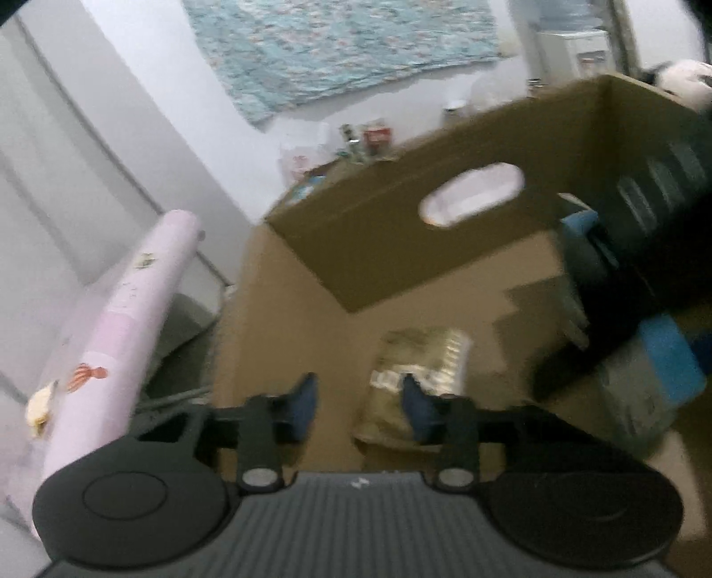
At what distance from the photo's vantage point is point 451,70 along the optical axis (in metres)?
1.17

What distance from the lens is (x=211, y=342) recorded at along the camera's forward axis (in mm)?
1150

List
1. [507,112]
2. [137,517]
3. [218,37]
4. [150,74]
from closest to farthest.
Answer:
[137,517] < [507,112] < [150,74] < [218,37]

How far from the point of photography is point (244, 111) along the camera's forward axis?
130.9cm

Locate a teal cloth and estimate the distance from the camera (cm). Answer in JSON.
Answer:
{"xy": [347, 52], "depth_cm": 111.7}

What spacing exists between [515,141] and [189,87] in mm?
1329

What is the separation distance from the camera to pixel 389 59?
3.741 feet

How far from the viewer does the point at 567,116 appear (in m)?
0.16

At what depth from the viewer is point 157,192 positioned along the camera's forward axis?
1020 millimetres

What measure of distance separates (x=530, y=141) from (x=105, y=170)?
1312 millimetres

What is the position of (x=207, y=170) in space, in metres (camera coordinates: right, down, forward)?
(-0.523, -0.457, 0.986)

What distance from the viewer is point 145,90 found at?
2.440 ft

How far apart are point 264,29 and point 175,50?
0.39 m

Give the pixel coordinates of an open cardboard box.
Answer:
[400, 249]

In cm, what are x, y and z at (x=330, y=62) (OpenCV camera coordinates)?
(-12.4, -104.8, 115.0)

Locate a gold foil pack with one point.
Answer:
[422, 359]

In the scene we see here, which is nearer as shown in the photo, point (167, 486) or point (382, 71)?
point (167, 486)

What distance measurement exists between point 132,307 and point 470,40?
1.58 meters

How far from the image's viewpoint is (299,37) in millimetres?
1052

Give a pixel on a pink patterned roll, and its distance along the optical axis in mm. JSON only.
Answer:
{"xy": [128, 320], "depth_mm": 502}

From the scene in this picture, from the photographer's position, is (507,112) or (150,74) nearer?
(507,112)
